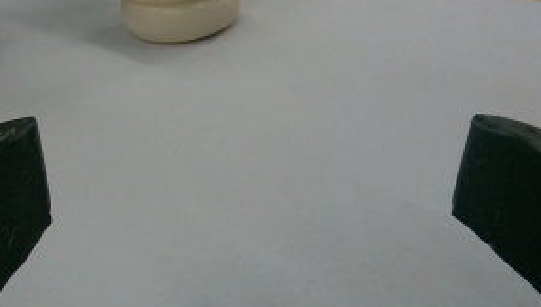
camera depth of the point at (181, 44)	32.5 centimetres.
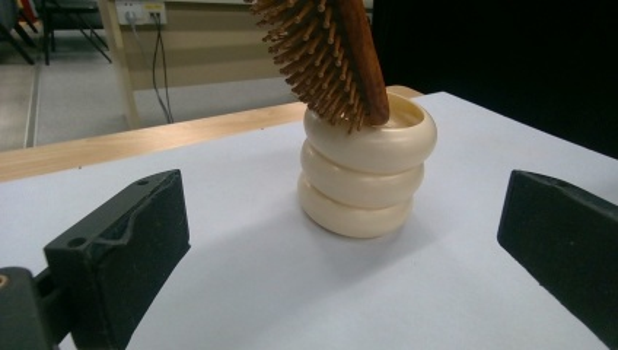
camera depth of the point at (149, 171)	31.4 centimetres.
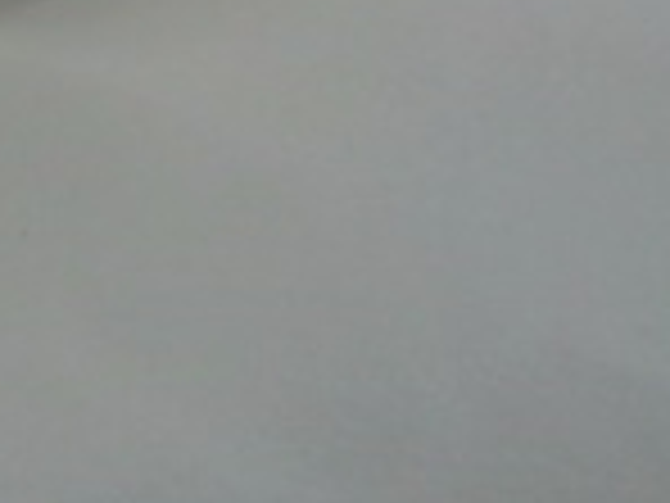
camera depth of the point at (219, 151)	24.3 centimetres.
